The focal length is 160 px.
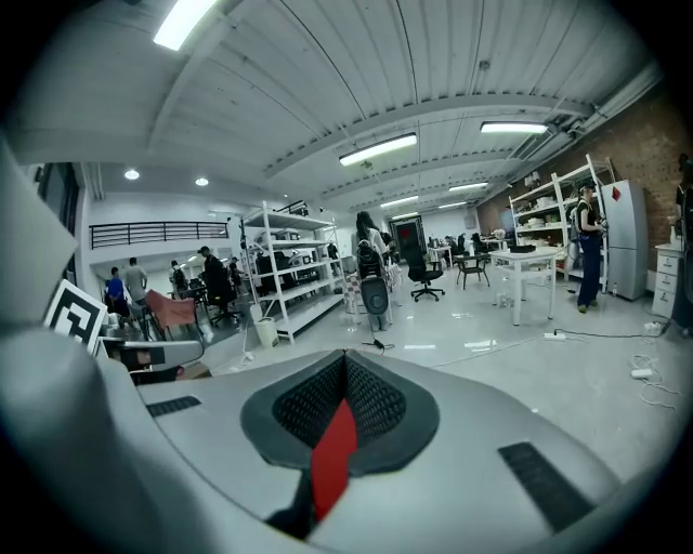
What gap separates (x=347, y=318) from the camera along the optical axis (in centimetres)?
260.5

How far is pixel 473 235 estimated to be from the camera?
14.393 ft

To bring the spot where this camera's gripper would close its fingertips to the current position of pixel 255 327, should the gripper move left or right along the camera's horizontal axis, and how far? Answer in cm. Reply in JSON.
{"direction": "left", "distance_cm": 133.4}

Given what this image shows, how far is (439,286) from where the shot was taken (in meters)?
3.333

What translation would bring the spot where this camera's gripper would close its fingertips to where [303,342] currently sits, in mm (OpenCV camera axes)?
(-586, 818, 1906)

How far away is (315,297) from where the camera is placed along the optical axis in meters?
3.634

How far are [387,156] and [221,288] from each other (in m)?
3.963

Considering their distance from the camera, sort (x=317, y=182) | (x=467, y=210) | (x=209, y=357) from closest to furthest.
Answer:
(x=209, y=357), (x=317, y=182), (x=467, y=210)

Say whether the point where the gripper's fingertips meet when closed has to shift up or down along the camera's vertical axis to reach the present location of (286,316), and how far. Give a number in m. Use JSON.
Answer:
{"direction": "down", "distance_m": 0.468}

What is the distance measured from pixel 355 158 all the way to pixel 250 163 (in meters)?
1.681

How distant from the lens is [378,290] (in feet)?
5.960

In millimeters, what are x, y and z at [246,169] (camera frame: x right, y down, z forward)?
(-1687, -1764, 2139)

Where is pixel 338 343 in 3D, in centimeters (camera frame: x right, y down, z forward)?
(-12.6, 80.6, 186.2)

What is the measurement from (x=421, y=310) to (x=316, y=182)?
335.2cm

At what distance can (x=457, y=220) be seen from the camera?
4.508 metres

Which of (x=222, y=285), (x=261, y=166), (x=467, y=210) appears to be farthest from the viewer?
(x=467, y=210)

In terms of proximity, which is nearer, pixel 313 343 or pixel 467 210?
pixel 313 343

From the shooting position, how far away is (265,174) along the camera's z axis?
239.7cm

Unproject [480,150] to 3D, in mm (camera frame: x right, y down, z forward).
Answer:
(2739, -2621, 2335)

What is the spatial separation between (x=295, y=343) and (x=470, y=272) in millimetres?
3267

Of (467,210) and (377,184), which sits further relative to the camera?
(467,210)

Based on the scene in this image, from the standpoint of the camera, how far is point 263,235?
202.7cm

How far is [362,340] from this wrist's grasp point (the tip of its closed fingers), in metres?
1.886

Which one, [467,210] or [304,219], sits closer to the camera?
[304,219]

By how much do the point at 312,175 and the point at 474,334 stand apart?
12.248 ft

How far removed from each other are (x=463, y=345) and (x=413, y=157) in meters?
3.391

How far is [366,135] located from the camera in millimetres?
1982
